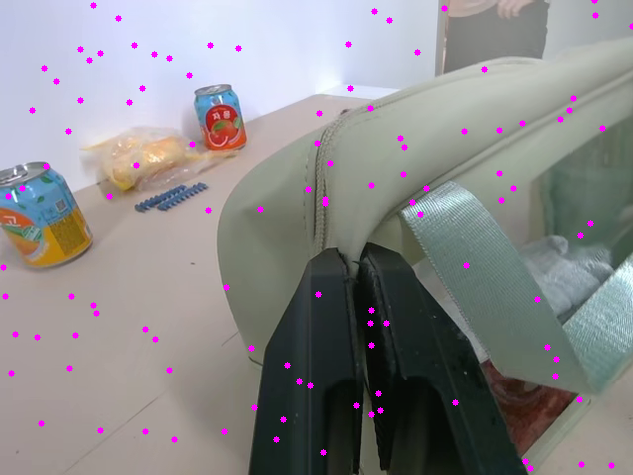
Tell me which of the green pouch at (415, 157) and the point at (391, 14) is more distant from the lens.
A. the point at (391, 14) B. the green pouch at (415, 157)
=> A. the point at (391, 14)
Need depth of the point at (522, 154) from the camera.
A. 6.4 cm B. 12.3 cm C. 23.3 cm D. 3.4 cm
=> B. 12.3 cm
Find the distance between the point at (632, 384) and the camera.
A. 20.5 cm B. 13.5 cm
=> A. 20.5 cm
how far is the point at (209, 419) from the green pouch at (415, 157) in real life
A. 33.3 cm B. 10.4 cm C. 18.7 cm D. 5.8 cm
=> C. 18.7 cm
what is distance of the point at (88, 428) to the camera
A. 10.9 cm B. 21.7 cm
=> B. 21.7 cm
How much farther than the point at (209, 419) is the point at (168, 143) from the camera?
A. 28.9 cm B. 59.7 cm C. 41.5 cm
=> A. 28.9 cm
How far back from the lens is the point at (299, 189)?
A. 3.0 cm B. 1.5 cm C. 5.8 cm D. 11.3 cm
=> D. 11.3 cm
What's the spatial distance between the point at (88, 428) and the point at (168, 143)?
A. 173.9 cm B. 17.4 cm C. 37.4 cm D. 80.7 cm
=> C. 37.4 cm
